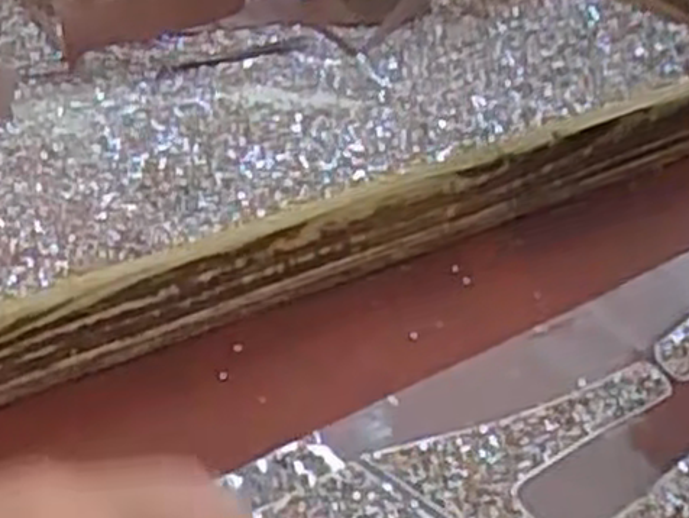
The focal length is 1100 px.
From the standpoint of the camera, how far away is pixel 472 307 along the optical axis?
1.839ft

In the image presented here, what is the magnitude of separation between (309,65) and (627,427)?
28.5 centimetres

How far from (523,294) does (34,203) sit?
0.248 metres

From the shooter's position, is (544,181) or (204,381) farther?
(544,181)

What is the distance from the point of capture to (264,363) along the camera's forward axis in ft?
1.659

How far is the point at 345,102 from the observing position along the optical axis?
0.653 m

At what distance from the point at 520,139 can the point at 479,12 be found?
0.675 ft

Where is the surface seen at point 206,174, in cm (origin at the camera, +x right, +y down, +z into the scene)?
(-7.2, -4.5, 57.4)

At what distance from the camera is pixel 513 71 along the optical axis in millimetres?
698

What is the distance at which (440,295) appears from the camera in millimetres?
566

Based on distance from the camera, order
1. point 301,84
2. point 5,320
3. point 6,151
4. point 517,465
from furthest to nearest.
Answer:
point 301,84, point 6,151, point 517,465, point 5,320

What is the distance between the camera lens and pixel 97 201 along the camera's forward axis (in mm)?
542

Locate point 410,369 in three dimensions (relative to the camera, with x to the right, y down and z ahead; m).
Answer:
(0.029, 0.050, 0.519)

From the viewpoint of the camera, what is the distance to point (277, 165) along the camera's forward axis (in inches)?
23.09

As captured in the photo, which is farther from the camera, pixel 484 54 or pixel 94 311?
pixel 484 54

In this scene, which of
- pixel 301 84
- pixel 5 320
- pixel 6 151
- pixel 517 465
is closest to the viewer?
pixel 5 320

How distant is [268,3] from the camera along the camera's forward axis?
714mm

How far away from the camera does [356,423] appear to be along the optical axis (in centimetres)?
48.8

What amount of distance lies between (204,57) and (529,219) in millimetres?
217

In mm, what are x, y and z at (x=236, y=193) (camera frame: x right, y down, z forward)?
(-55, -34, 563)

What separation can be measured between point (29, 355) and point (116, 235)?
0.091 m

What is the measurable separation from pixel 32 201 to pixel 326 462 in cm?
19.9

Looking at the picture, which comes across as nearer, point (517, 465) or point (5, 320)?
point (5, 320)
